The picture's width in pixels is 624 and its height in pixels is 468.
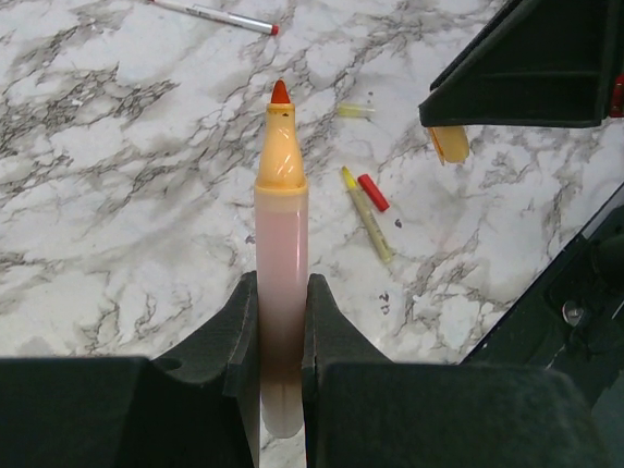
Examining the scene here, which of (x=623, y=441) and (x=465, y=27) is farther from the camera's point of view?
(x=465, y=27)

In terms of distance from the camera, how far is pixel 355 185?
42.5cm

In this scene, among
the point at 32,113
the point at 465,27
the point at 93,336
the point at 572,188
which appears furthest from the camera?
the point at 465,27

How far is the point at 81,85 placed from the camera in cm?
37.9

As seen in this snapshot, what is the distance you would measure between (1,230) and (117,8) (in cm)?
24.5

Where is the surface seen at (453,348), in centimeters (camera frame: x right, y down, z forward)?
(13.4, 10.9, 40.7)

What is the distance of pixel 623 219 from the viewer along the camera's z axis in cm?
53.1

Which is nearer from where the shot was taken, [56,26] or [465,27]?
[56,26]

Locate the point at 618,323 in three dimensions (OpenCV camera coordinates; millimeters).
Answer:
(340, 100, 473)

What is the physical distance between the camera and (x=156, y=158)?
37.9 centimetres

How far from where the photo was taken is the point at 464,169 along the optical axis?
0.485 m

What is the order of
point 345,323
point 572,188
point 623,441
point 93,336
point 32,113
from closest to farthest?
point 345,323 < point 93,336 < point 32,113 < point 623,441 < point 572,188

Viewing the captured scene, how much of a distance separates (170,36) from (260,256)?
1.298 ft

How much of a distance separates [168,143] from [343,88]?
0.660 ft

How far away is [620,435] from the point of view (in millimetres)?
428

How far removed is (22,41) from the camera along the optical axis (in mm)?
376

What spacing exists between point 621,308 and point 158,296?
0.496 metres

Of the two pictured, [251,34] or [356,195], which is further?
[251,34]

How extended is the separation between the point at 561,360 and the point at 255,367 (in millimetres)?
461

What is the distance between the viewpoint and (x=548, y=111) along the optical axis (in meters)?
0.198

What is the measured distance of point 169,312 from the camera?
340 mm

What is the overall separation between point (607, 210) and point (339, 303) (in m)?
0.389

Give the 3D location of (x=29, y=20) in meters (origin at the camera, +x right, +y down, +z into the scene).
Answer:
(-0.260, -0.197, 0.385)
